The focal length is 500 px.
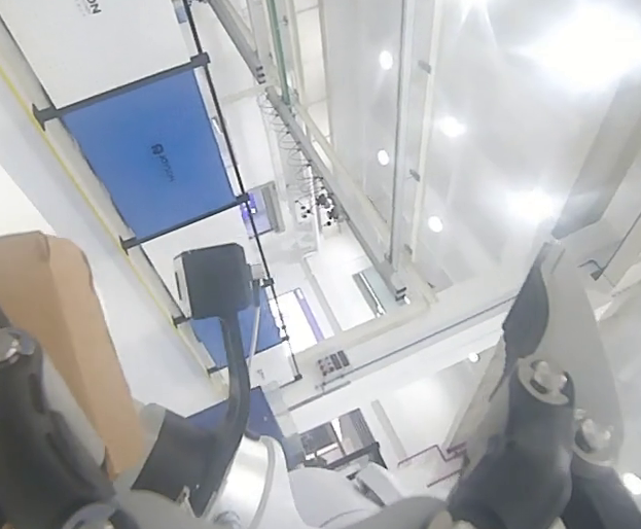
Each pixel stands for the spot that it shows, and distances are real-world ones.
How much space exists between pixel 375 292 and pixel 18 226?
6.905 m

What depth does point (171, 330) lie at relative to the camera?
16.155ft

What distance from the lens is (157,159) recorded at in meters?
3.644

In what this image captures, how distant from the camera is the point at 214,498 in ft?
0.801

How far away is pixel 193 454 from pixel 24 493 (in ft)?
0.664

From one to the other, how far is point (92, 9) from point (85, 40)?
207 mm

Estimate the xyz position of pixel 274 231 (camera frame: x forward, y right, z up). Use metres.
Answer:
(6.658, -0.626, 0.456)

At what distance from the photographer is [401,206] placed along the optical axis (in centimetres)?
651.5

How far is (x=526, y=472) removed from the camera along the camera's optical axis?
0.077 metres

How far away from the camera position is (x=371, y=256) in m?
7.254

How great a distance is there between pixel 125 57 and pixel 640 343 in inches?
230.51

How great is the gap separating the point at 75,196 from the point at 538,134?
4.003m

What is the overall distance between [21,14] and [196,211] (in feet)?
6.461

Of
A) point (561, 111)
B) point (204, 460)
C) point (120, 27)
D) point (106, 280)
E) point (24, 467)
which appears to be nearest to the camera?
point (24, 467)

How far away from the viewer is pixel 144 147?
352.4cm

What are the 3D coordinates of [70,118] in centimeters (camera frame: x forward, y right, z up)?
(318.8, -172.3, 99.8)

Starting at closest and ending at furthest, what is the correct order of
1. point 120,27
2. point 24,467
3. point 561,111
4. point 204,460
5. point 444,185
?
point 24,467
point 204,460
point 120,27
point 561,111
point 444,185

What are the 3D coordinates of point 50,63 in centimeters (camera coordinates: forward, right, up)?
(291.2, -172.8, 128.4)

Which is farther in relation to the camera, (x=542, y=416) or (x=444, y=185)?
(x=444, y=185)

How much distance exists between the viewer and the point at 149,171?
3.708 m

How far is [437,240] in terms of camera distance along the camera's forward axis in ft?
22.748

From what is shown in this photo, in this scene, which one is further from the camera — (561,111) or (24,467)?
(561,111)

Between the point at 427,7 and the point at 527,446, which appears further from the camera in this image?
the point at 427,7
